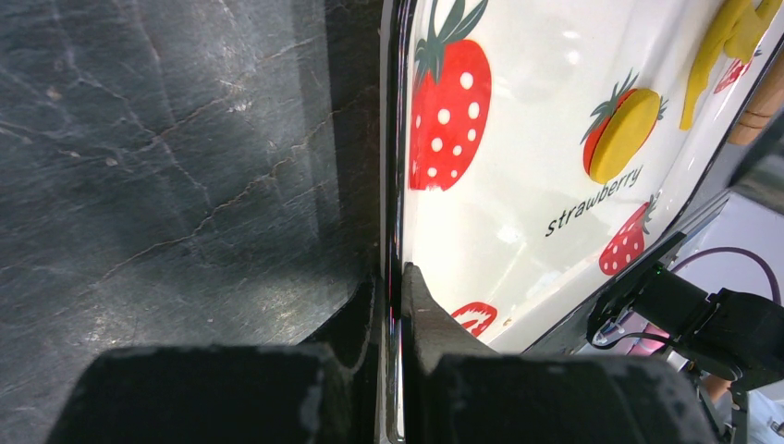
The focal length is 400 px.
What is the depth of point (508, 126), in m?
0.151
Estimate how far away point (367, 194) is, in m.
0.129
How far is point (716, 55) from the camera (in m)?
0.238
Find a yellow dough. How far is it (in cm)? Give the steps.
Position in the image: (632, 120)
Edge pixels: (591, 178), (655, 92)
Apparent size = √((655 − 591)² + (178 − 92)²) = 107 px
Real size ≈ 5.7 cm
Depth = focal length × real size ÷ apparent size = 400 × 5.7 ÷ 107 = 21.3 cm
